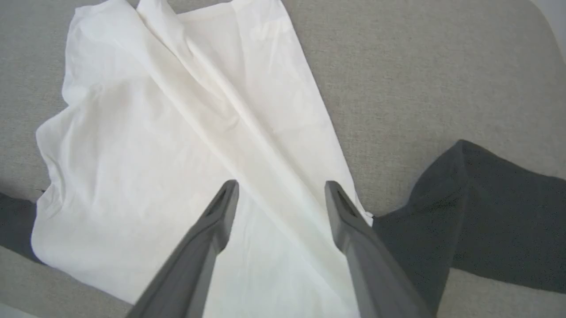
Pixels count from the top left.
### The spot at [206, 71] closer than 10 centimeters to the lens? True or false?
false

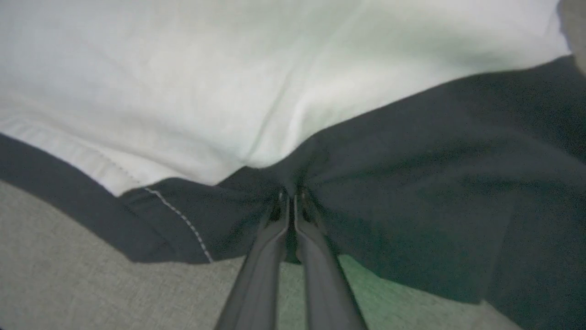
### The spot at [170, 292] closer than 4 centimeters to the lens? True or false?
false

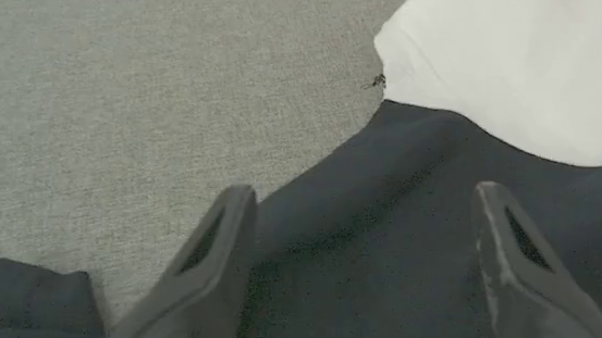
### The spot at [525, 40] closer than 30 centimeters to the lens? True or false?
true

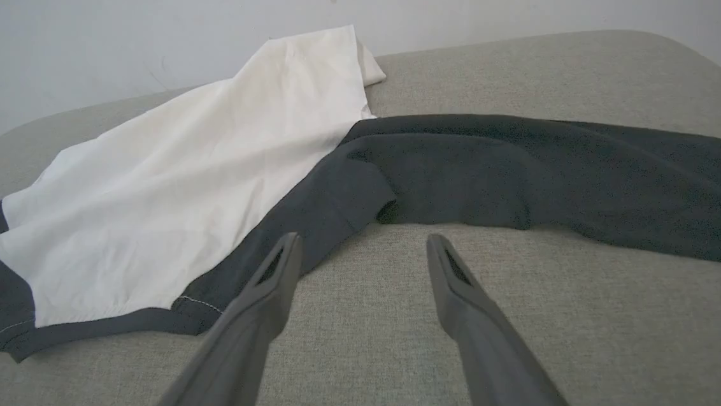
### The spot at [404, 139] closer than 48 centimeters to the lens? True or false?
true

